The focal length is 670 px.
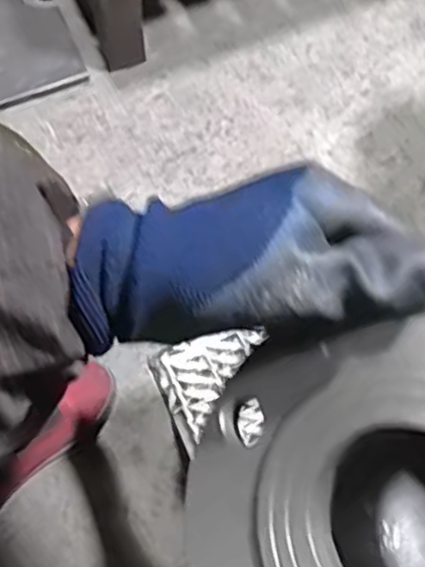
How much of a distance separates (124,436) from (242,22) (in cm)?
56.9

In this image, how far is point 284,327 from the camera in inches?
10.96

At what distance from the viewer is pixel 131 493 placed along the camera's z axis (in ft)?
2.30

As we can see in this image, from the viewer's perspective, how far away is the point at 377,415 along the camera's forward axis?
0.815 feet

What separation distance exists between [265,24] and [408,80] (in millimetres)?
208

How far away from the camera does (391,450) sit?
0.41 metres

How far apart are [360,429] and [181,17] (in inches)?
31.13

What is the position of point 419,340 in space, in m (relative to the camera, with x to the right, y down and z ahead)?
(0.076, 0.021, 0.248)

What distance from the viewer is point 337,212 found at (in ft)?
0.83

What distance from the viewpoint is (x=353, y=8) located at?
925 millimetres

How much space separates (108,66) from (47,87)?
8.5 centimetres

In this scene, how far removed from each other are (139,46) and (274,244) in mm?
728

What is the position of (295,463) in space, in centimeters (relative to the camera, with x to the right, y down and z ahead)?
(3.2, 6.8, 25.9)

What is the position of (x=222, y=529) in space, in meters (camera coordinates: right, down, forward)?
(0.004, 0.096, 0.269)

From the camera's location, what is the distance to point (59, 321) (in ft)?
0.73

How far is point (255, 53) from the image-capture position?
0.89m

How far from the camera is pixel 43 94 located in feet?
2.88
